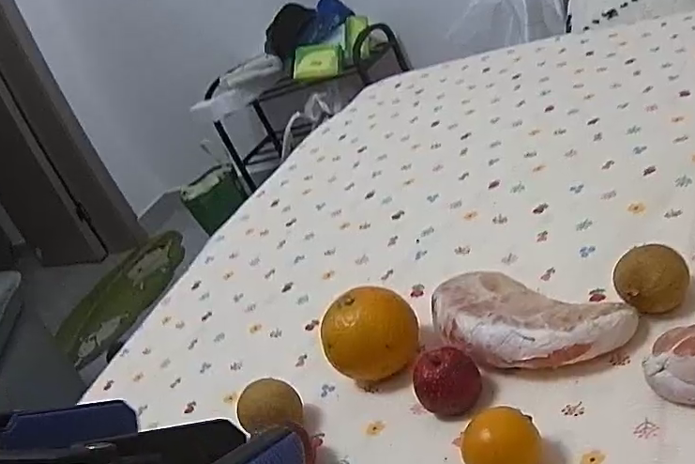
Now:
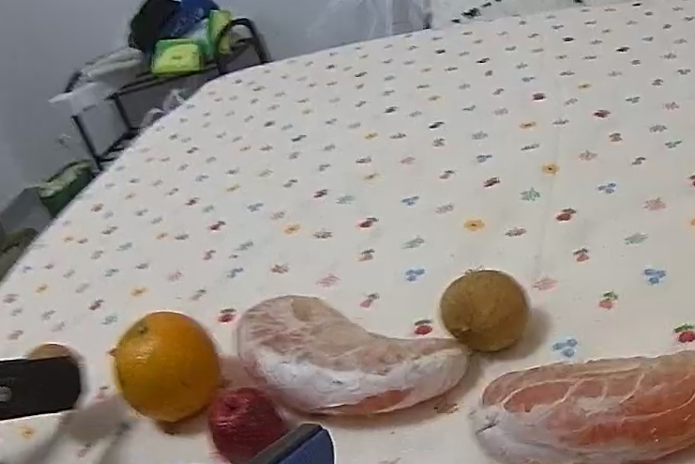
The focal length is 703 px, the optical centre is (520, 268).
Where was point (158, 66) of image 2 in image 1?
[299, 71]
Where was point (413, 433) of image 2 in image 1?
[593, 381]
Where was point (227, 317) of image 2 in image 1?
[418, 292]
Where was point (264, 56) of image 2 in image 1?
[404, 59]
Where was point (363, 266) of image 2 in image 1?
[539, 245]
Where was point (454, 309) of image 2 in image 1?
[626, 277]
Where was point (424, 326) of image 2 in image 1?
[598, 294]
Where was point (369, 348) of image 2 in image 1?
[553, 311]
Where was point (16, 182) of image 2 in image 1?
[156, 187]
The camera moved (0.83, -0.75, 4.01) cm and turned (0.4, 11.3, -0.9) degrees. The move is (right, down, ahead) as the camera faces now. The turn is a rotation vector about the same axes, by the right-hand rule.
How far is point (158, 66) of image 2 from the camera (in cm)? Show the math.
Same point in image 1: (299, 71)
Lens distortion: too large to triangulate
Estimated depth ≈ 162.1 cm
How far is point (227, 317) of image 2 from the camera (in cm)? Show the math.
Same point in image 1: (418, 292)
Lens distortion: too large to triangulate
Estimated depth ≈ 26.3 cm
